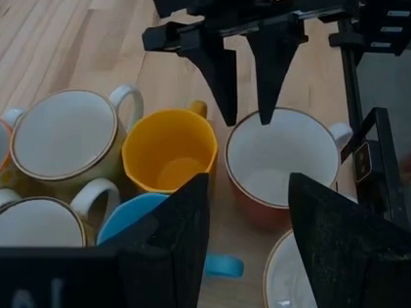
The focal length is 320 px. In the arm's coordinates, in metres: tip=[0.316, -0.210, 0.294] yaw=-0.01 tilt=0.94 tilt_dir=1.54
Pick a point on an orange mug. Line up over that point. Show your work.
Orange mug: at (170, 156)
Going straight down, the gripper lands at: (230, 294)
Gap right in the image ≈ -0.069 m
Gap up in the image ≈ 0.141 m
Image right, in the arm's axes = (cos(yaw), sin(yaw)) = (cos(-0.01), sin(-0.01)) = (1.000, -0.010)
Image up, in the arm's axes = (-sin(yaw), cos(yaw)) = (0.010, 1.000)
Move = gap right × image right + gap up × image up = -0.069 × (1.000, -0.010) + 0.141 × (0.010, 1.000) = (-0.068, 0.142) m
Target = tip + move = (0.316, -0.210) + (-0.068, 0.142) = (0.248, -0.068) m
Length of the move = √((-0.068)² + 0.142²) = 0.157 m
Lined up before the move (within 0.02 m)? 0.157 ≥ 0.02, so no
